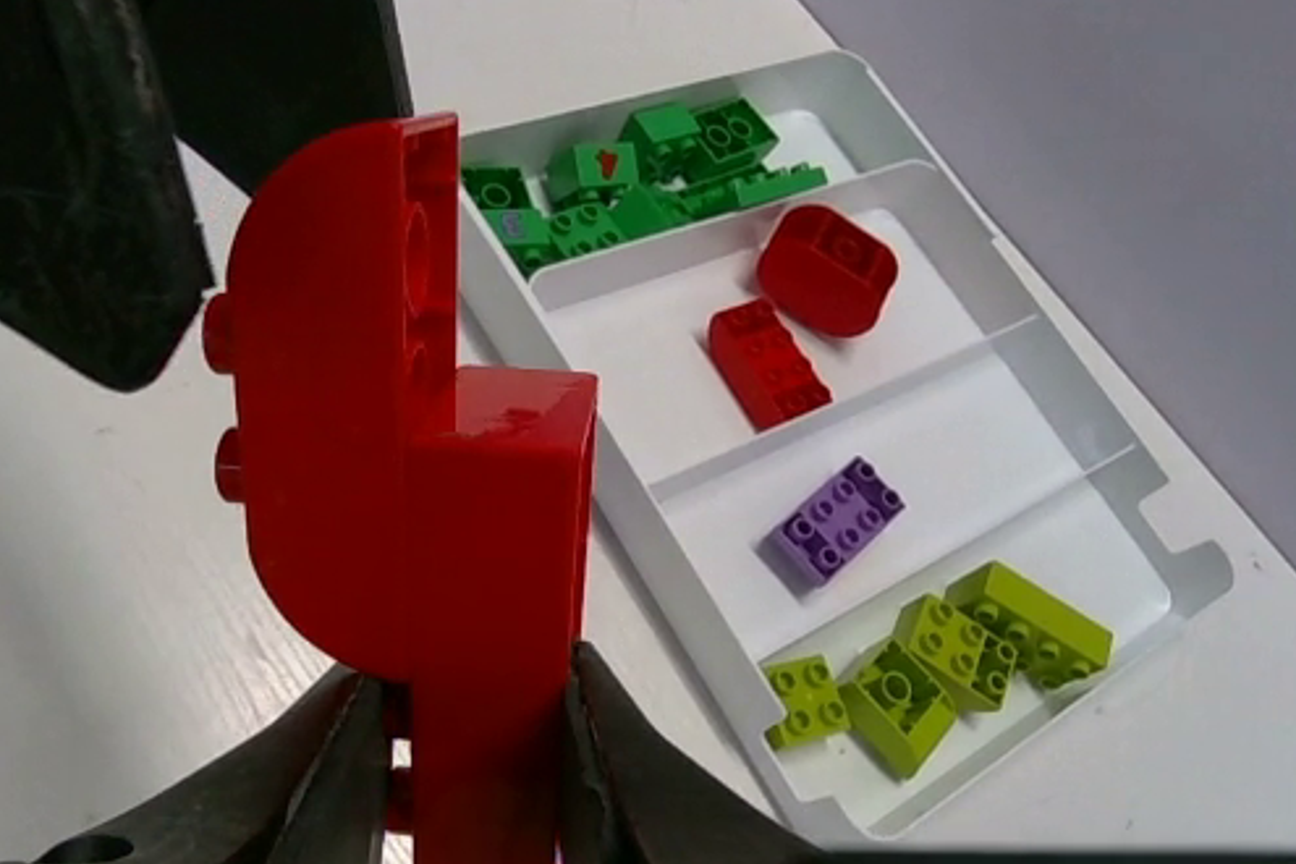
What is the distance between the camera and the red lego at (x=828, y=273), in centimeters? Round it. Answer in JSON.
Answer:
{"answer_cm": 48}
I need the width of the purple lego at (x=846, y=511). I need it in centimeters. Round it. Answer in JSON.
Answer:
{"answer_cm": 3}
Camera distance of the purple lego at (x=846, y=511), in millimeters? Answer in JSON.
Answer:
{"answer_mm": 445}
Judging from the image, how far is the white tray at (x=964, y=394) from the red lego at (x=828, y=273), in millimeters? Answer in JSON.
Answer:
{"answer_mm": 107}
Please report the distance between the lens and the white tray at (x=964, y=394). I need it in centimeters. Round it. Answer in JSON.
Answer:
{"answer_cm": 52}
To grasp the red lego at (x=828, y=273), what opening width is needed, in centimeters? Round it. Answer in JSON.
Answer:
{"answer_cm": 6}
